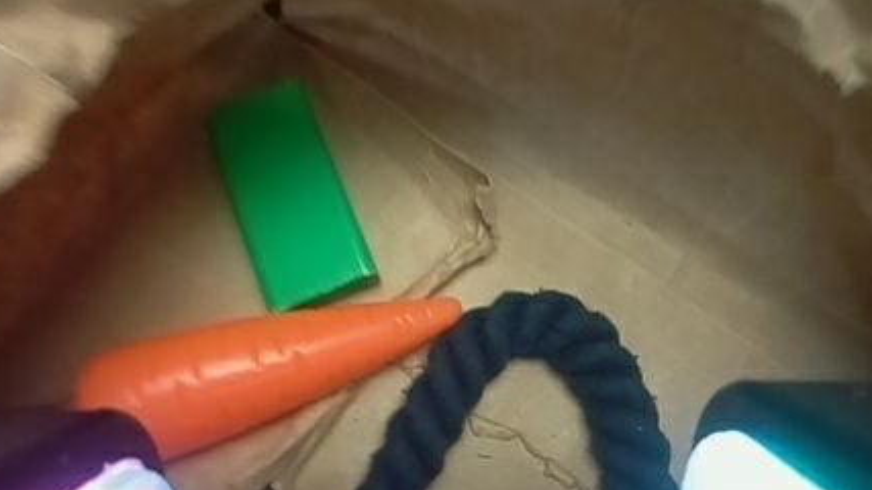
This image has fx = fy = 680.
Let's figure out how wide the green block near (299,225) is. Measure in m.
0.029 m

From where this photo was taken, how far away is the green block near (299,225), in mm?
178 mm

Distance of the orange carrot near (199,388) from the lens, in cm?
15.7 cm

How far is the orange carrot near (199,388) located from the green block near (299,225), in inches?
1.9 in

